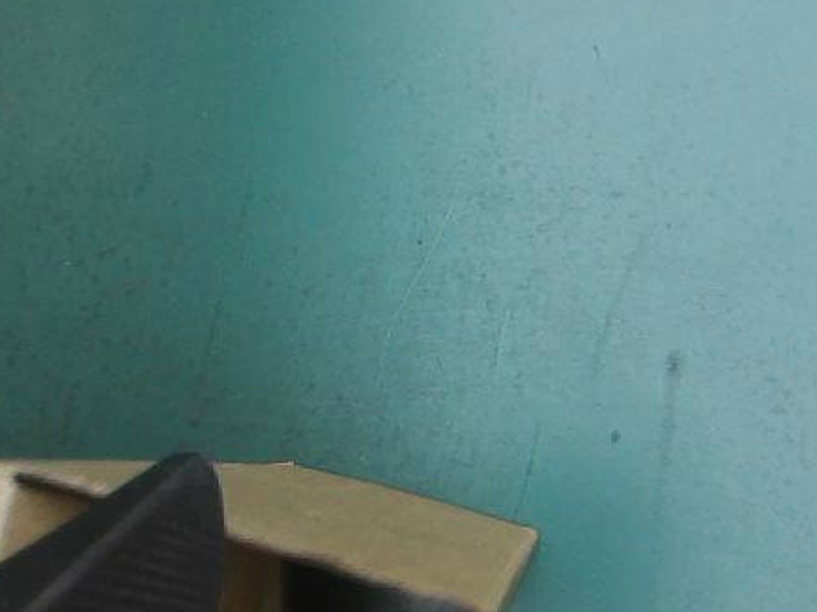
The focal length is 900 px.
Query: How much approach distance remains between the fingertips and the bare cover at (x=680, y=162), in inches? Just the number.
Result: 11.3
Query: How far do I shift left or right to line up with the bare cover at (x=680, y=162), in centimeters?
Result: 6.4 right
